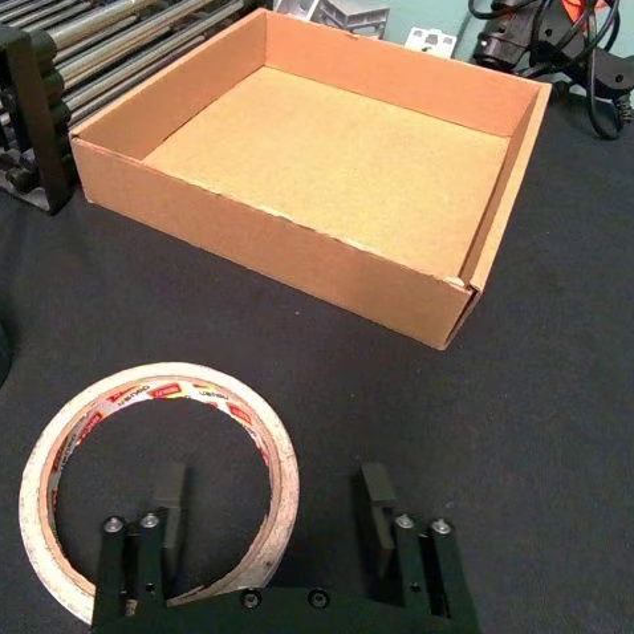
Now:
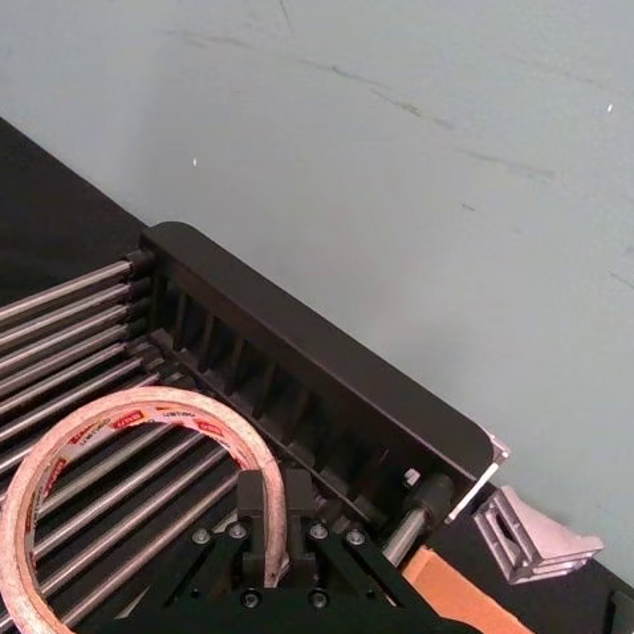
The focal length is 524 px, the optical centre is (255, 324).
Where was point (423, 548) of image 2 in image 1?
[260, 7]
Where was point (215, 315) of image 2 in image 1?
out of view
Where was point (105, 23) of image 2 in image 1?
out of view
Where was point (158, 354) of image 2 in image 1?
out of view
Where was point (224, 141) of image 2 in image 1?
out of view
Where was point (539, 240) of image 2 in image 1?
out of view
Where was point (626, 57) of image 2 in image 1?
out of view
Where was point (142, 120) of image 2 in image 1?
out of view
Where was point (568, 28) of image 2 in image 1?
out of view
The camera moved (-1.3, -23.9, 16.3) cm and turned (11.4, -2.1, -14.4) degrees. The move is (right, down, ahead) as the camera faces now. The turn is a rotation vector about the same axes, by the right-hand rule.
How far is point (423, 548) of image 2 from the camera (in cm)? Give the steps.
Same point in image 1: (260, 7)
Lens distortion: small
Corrected for the turn = (260, 7) rotated by (-11.4, 2.1, 14.4) degrees = (337, 146)
Shift in y = 146 - 548 = -402 px
Pixels from centre = 146 - 324 = -178 px
Depth = (focal length × move down - pixels from centre × move ahead) / shift = (524 × (-23.9) - (-178) × 16.3) / (-402) = (-12523.6 - (-2901.4)) / (-402) = -9622.2 / (-402) = 23.9 cm
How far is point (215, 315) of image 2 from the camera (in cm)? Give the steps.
Same point in image 1: out of view, so can't triangulate
Depth ≈ 28.1 cm
